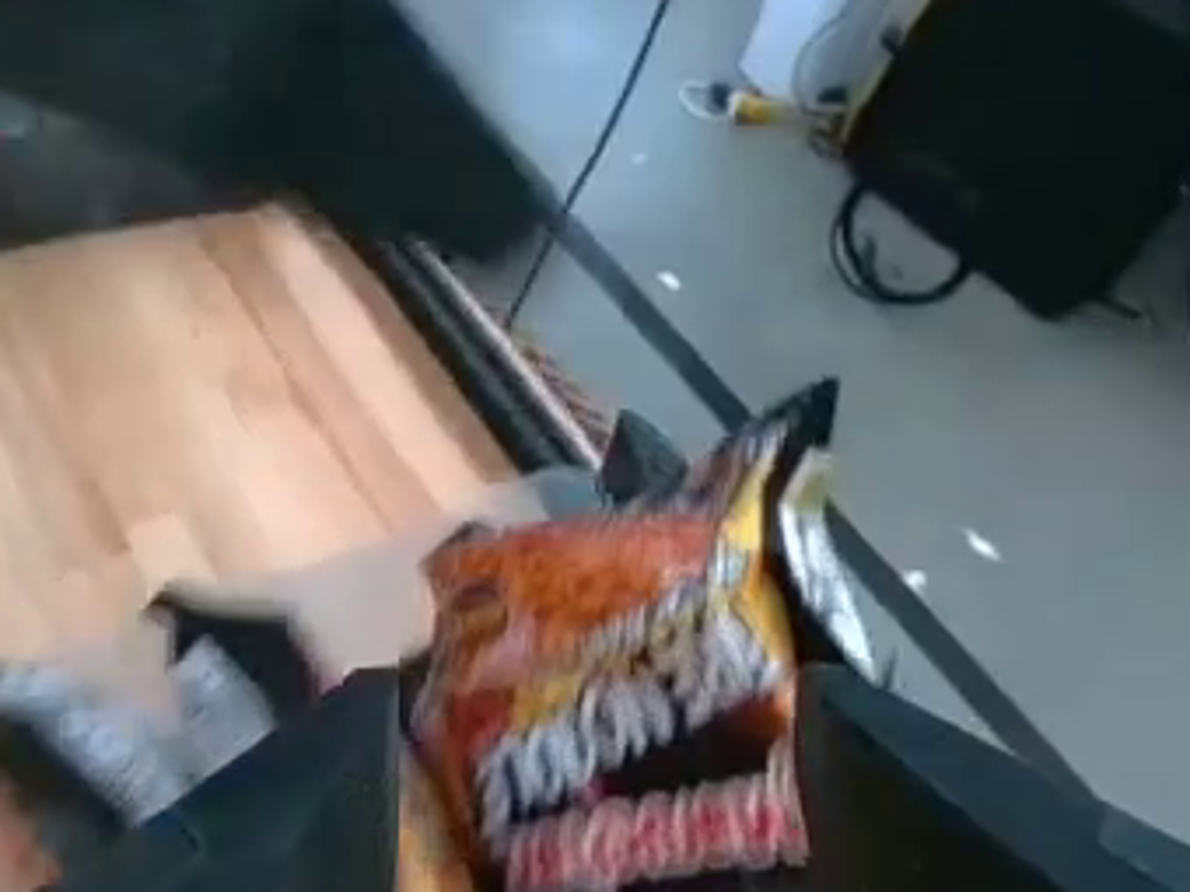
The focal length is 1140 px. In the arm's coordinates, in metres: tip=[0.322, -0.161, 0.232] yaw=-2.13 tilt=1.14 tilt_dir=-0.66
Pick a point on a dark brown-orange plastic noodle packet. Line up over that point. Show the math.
Dark brown-orange plastic noodle packet: at (631, 624)
Where the gripper would land: below the image
Offset right in the image ~ 0.038 m
Offset up in the image ~ 0.094 m
Image right, in the arm's axes = (cos(yaw), sin(yaw)) = (cos(-2.13), sin(-2.13)) = (-0.531, -0.848)
Image up, in the arm's axes = (-sin(yaw), cos(yaw)) = (0.848, -0.531)
Move = offset right * image right + offset up * image up = 0.038 * (-0.531, -0.848) + 0.094 * (0.848, -0.531) = (0.060, -0.082) m
New position = tip + move = (0.322, -0.161) + (0.060, -0.082) = (0.382, -0.243) m
Length of the move = sqrt(0.060**2 + (-0.082)**2) = 0.102 m
Lined up to begin with (within 0.02 m)? 0.102 >= 0.02, so no
